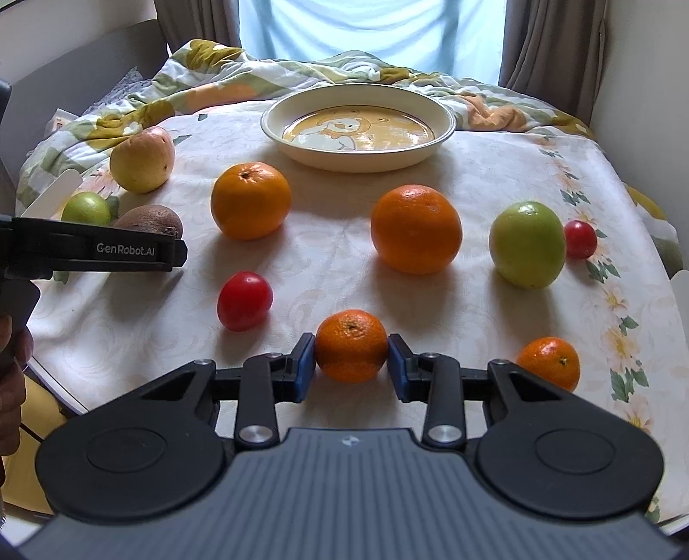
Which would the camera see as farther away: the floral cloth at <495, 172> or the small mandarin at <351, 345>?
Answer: The floral cloth is further away.
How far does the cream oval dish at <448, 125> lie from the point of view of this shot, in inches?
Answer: Maybe 11.1 inches.
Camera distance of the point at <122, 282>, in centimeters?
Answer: I'd say 19.5 centimeters.
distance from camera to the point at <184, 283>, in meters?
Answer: Looks like 0.194 meters.
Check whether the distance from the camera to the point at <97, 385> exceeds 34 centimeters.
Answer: No.
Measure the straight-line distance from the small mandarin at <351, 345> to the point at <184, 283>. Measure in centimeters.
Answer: Looks like 13.1 centimeters.
